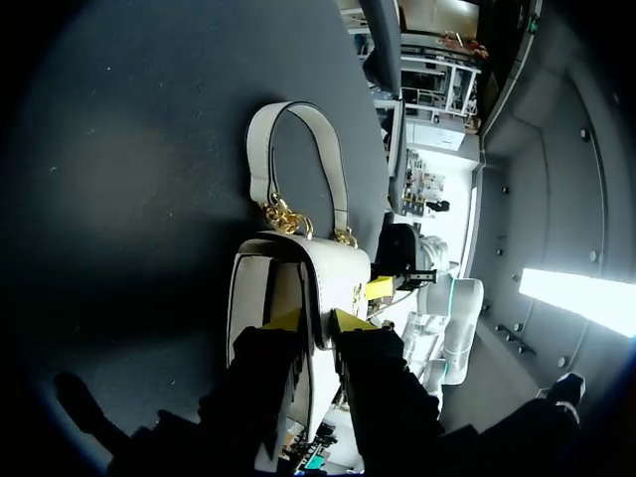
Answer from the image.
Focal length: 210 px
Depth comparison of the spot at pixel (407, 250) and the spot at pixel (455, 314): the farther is the spot at pixel (455, 314).
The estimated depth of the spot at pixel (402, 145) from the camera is 140.2 centimeters.
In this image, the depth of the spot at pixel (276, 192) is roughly 12.1 centimeters.
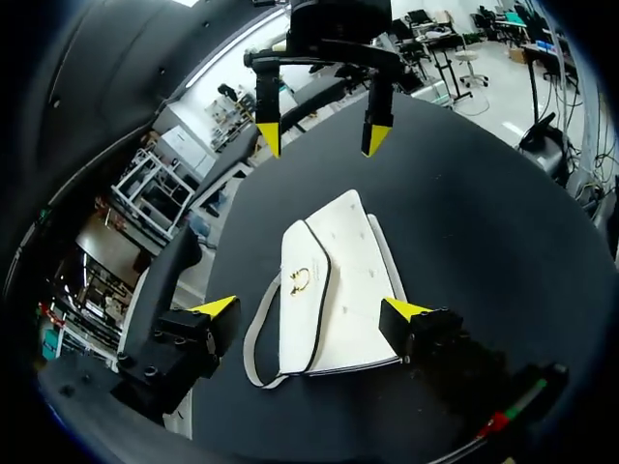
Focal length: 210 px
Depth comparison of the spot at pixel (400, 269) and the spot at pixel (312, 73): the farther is the spot at pixel (312, 73).
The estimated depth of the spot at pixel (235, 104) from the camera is 427.5 centimeters.
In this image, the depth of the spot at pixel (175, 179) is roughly 352.4 centimeters.
